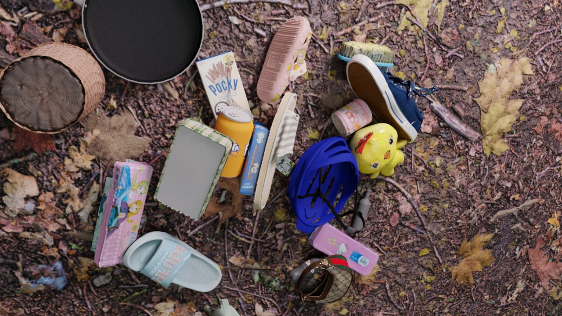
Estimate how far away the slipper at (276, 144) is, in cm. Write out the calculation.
Edges: (291, 92), (262, 209)
True size across the line of sight ≈ 26.9 cm
Size in the image = √((291 - 262)² + (209 - 92)²) = 121 px
Focal length ≈ 400 px
Depth = focal length × true size / size in the image = 400 × 26.9 / 121 = 88.9 cm
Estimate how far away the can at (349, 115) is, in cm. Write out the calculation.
Edges: (335, 127), (369, 107)
True size across the line of sight ≈ 9.4 cm
Size in the image = √((369 - 335)² + (127 - 107)²) = 39 px
Depth = focal length × true size / size in the image = 400 × 9.4 / 39 = 96.4 cm
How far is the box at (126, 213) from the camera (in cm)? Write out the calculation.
Edges: (132, 160), (106, 267)
True size across the line of sight ≈ 23.7 cm
Size in the image = √((132 - 106)² + (267 - 160)²) = 110 px
Depth = focal length × true size / size in the image = 400 × 23.7 / 110 = 86.2 cm
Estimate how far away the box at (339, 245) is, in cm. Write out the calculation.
Edges: (313, 231), (373, 267)
True size across the line of sight ≈ 18.9 cm
Size in the image = √((373 - 313)² + (267 - 231)²) = 70 px
Depth = focal length × true size / size in the image = 400 × 18.9 / 70 = 108.0 cm
